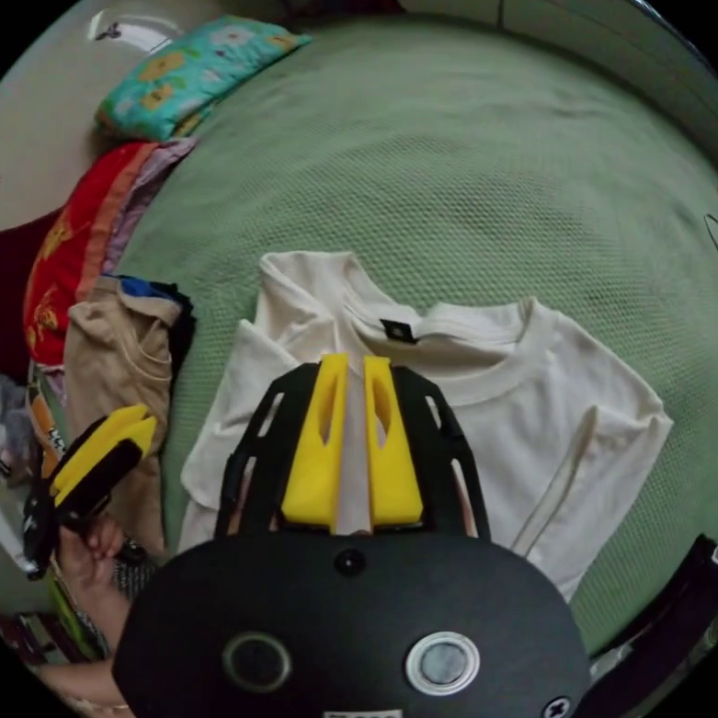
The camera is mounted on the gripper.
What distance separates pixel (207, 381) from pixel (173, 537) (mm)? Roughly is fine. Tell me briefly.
Close to 230mm.
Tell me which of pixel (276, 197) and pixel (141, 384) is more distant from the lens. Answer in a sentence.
Pixel (276, 197) is further.
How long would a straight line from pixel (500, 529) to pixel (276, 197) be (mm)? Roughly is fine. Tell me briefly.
approx 418mm
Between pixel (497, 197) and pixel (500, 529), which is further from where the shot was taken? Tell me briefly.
Pixel (497, 197), I'd say.
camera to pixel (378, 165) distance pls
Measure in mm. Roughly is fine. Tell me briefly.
Around 246mm.
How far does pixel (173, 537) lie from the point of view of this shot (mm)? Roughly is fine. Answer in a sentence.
It's about 237mm away.
